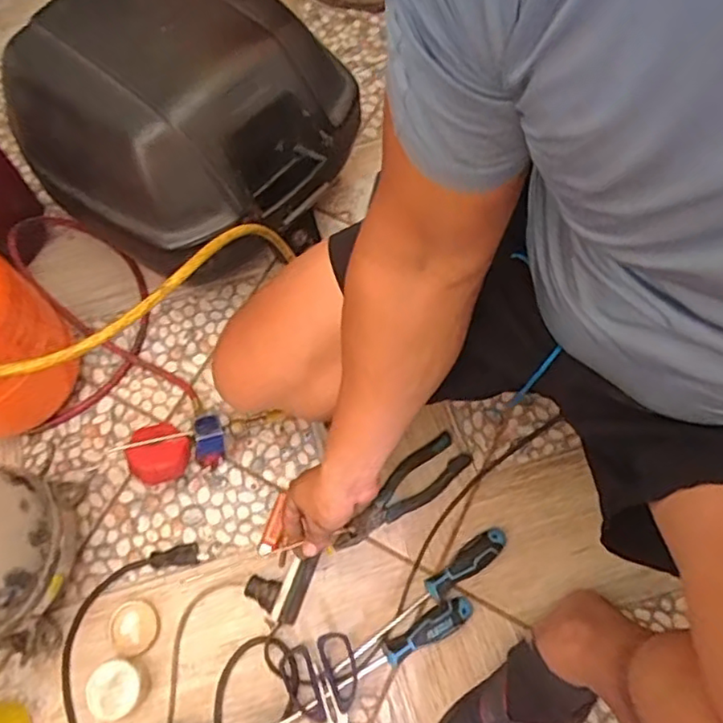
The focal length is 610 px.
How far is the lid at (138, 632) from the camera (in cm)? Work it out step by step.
Edge pixels: (135, 599), (134, 657)
Actual size parallel to the image plane ~ 6.8 cm
Size in pixels = sqrt((135 - 134)**2 + (657 - 599)**2) = 58 px
Depth = focal length * actual size / size in pixels = 610 * 6.8 / 58 = 71.5 cm
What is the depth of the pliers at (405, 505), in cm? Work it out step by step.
Edge pixels: (335, 550), (452, 439)
Actual size parallel to the image plane ~ 20.3 cm
Size in pixels = sqrt((452 - 335)**2 + (550 - 439)**2) = 161 px
Depth = focal length * actual size / size in pixels = 610 * 20.3 / 161 = 76.9 cm
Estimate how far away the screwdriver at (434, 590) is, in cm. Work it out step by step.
Edge pixels: (357, 661), (496, 527)
Actual size parallel to the image plane ~ 22.5 cm
Size in pixels = sqrt((496 - 357)**2 + (661 - 527)**2) = 193 px
Depth = focal length * actual size / size in pixels = 610 * 22.5 / 193 = 71.1 cm
